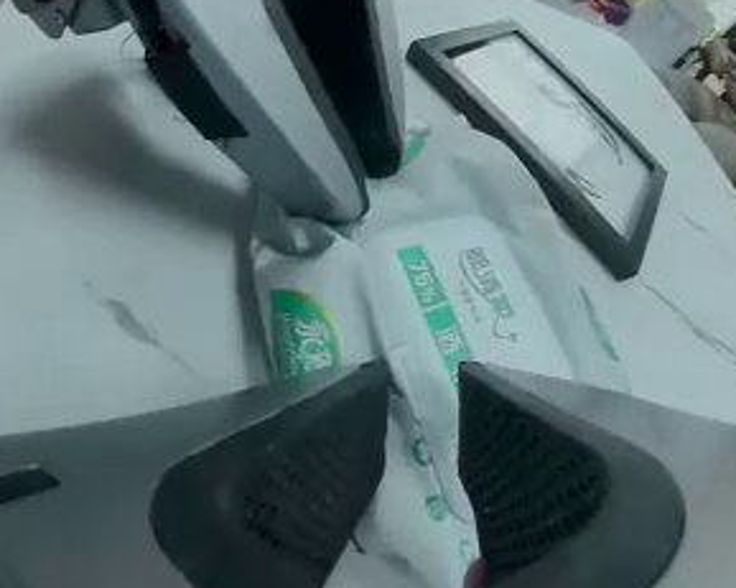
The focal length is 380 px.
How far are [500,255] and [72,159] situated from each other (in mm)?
177

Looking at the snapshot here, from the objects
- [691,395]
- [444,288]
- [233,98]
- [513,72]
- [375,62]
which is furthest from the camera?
[513,72]

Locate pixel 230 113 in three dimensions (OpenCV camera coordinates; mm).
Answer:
(-38, -45, 92)

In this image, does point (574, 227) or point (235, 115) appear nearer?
point (235, 115)

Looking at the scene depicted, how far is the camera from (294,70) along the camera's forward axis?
8.9cm

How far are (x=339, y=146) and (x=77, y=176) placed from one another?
0.107 meters

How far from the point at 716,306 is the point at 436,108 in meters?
0.278

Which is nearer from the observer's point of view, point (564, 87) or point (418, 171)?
point (418, 171)

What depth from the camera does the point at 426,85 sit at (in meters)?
0.210

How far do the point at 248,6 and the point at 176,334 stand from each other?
10.4cm

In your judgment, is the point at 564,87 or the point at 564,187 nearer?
the point at 564,187

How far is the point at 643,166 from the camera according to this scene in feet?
0.858

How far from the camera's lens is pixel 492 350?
144mm

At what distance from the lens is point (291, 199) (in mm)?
120

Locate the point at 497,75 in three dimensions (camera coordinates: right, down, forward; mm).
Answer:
(91, -152, 229)

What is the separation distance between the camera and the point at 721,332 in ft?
0.774

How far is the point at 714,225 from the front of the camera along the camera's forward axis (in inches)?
11.48

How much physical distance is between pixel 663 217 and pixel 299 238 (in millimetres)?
299

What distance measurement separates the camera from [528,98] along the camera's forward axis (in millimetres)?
234

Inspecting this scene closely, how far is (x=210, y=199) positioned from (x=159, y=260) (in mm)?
31

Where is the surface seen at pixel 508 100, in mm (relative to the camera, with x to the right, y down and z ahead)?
(94, -128, 223)

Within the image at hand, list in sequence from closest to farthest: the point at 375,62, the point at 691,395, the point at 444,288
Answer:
the point at 375,62
the point at 444,288
the point at 691,395

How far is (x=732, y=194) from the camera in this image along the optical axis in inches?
13.57
